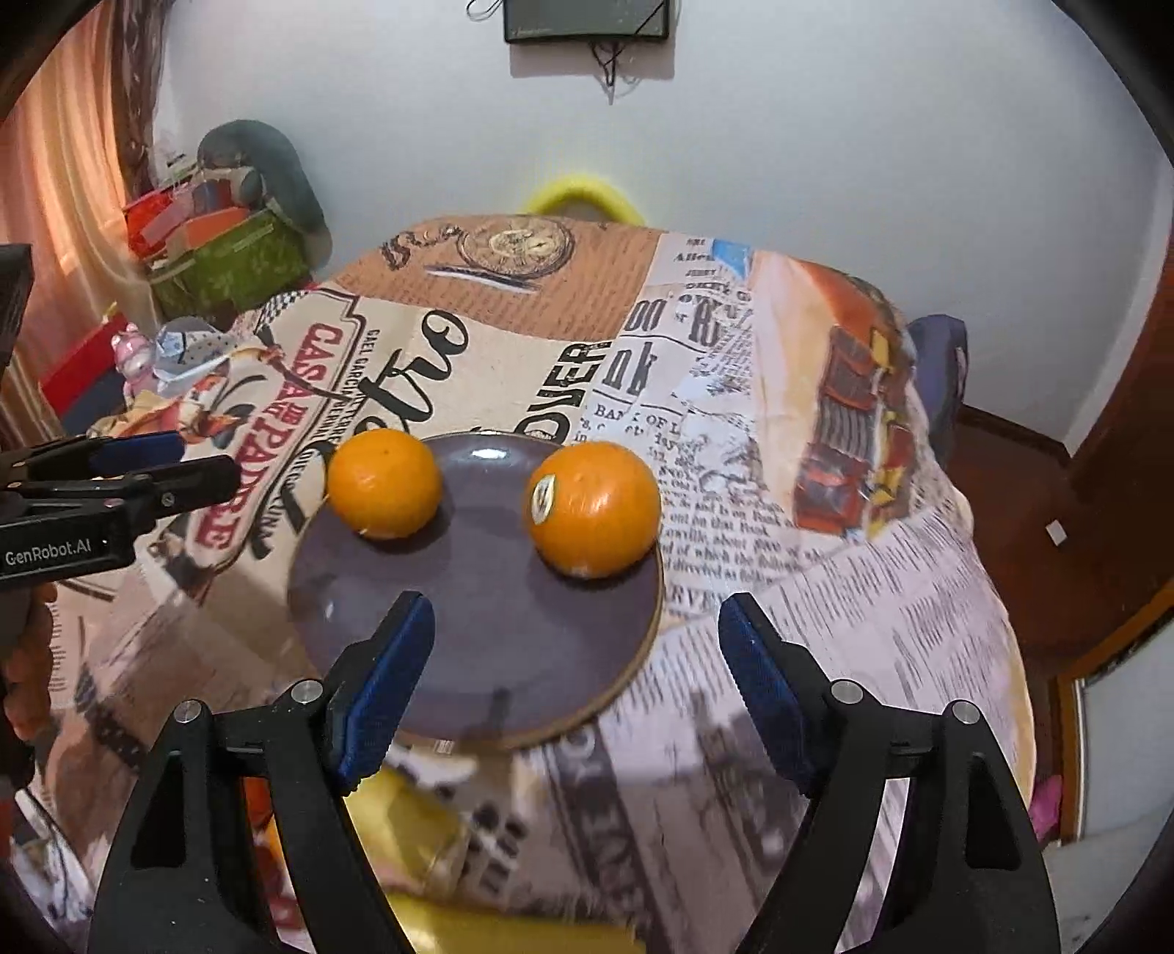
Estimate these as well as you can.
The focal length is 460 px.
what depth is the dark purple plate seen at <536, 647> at Approx. 20.5cm
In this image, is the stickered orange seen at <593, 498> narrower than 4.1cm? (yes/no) No
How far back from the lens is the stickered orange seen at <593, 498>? Approx. 20.4cm
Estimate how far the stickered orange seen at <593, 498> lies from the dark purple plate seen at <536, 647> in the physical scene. Approx. 7.5cm
